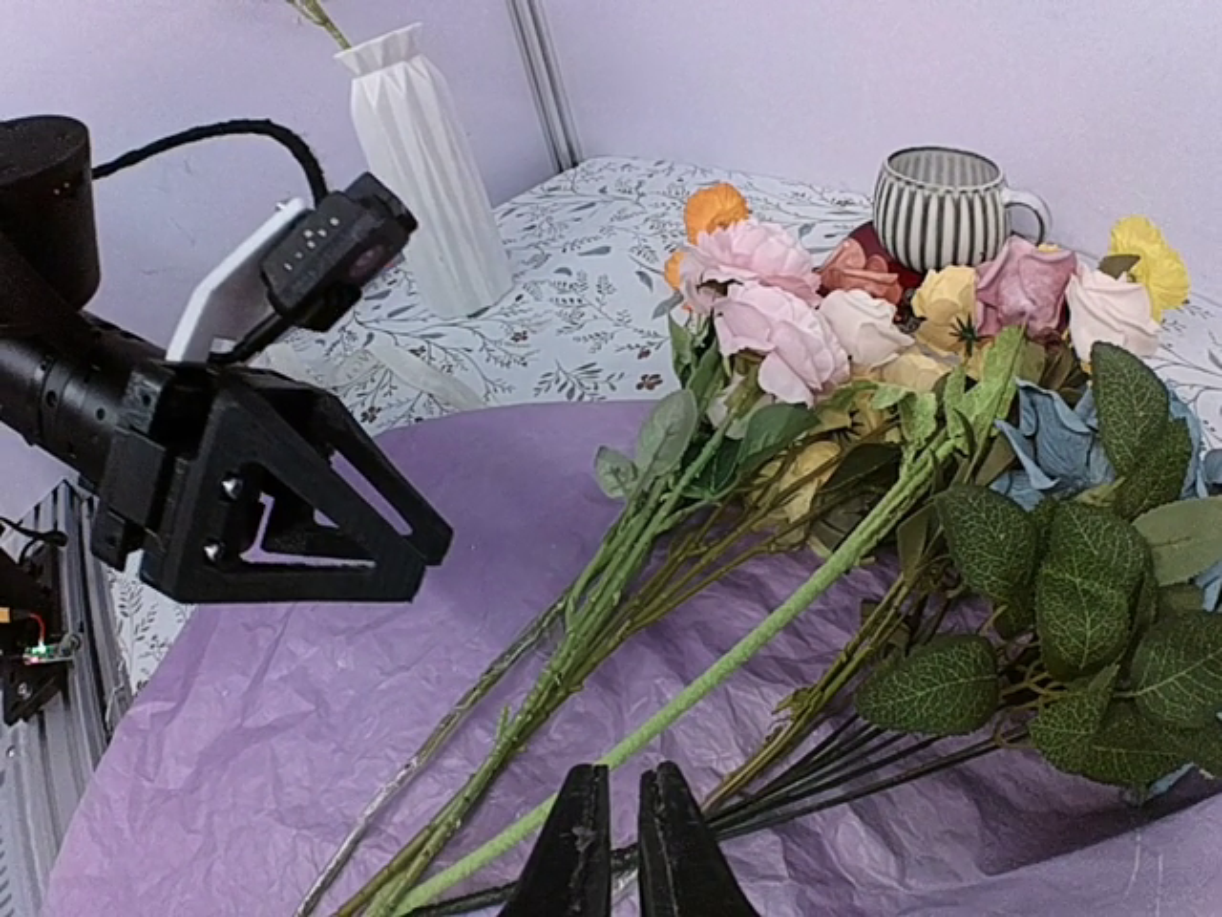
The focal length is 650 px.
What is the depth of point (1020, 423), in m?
0.212
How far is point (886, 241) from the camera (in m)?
0.412
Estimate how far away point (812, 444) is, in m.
0.296
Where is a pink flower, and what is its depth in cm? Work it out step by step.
Position in the image: (760, 319)
Opposite edges: (729, 292), (828, 391)
Span in pixels = √((828 − 729)² + (391 − 292)²) = 140 px
Actual span ≈ 6.1 cm
Distance from the camera = focal length × actual span ÷ span in pixels = 650 × 6.1 ÷ 140 = 28.3 cm
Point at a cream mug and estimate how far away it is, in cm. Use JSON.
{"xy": [944, 201], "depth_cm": 35.7}
